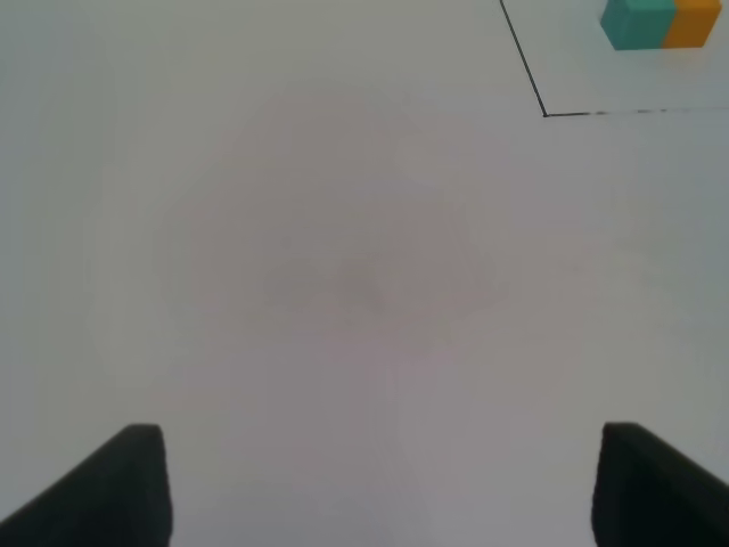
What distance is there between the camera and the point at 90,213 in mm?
434

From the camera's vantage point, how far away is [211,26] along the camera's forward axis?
0.552m

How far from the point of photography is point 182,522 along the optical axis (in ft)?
1.059

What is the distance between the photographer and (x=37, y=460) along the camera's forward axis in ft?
1.111

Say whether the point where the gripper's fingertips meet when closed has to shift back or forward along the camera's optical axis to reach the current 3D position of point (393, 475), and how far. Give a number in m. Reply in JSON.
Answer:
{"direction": "forward", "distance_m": 0.218}

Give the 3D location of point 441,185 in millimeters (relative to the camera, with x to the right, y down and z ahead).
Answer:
(47, -62, 461)

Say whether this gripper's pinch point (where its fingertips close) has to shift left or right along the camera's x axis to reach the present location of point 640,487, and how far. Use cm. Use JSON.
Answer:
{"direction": "right", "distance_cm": 3.6}

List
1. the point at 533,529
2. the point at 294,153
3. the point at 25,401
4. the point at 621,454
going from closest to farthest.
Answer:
1. the point at 621,454
2. the point at 533,529
3. the point at 25,401
4. the point at 294,153

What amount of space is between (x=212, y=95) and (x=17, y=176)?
0.142m

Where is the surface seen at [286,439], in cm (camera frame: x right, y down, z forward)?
(-4.3, 8.2, 35.1)

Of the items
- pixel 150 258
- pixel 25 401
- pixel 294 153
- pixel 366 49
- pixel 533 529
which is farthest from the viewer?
pixel 366 49

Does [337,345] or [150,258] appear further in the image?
[150,258]

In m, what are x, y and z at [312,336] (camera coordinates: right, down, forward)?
(-0.033, 0.033, 0.388)

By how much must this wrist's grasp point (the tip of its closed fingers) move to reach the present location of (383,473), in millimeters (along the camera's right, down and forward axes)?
(3, 66, 218)

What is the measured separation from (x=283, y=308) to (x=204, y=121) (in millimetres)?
169

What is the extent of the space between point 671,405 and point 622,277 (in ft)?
0.279

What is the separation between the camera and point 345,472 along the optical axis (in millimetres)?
341

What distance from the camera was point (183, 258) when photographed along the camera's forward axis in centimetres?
41.7

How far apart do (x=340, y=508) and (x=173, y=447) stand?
8.8 cm

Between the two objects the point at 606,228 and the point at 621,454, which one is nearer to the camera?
the point at 621,454

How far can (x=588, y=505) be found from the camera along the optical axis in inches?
13.22

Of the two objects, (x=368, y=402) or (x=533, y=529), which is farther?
(x=368, y=402)

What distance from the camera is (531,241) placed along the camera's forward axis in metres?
0.436

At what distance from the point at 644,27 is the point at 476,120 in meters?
0.164

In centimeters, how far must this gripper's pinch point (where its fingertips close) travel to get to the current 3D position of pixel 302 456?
23.3

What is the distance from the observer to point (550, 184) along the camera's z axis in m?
0.466
